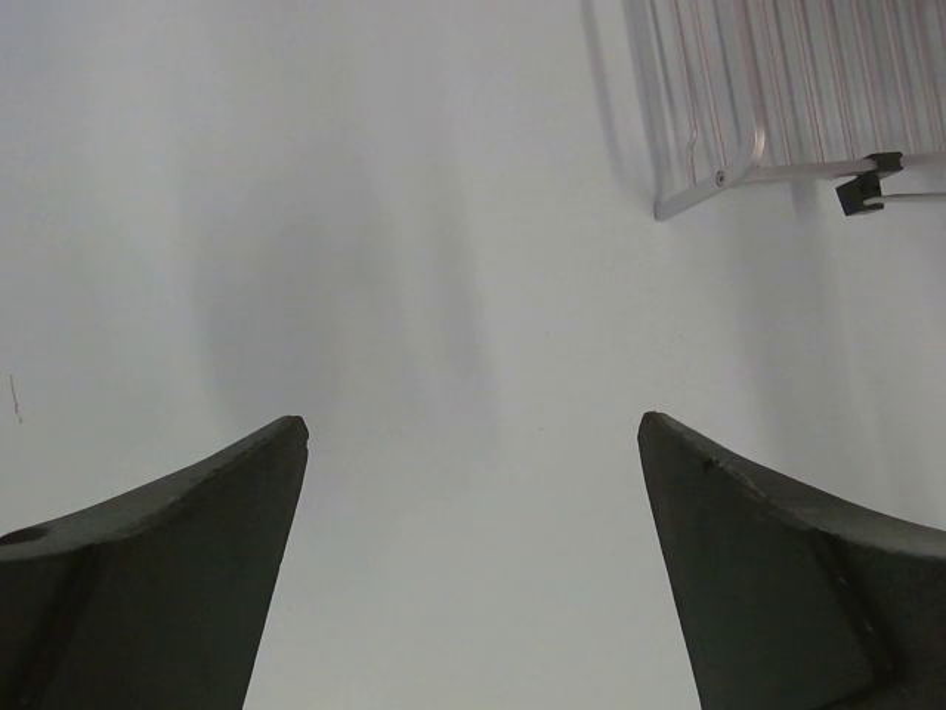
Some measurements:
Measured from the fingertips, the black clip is 12.9 inches away.
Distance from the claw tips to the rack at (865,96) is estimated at 17.2 inches.
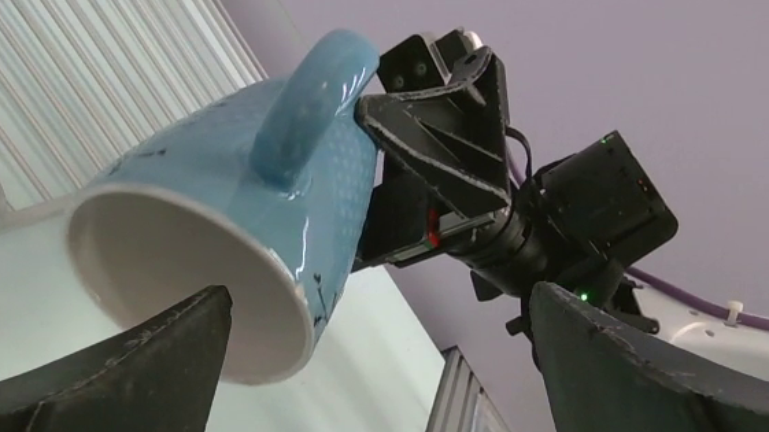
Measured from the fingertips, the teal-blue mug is 1.7 inches away.
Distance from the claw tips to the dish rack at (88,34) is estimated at 16.5 inches.
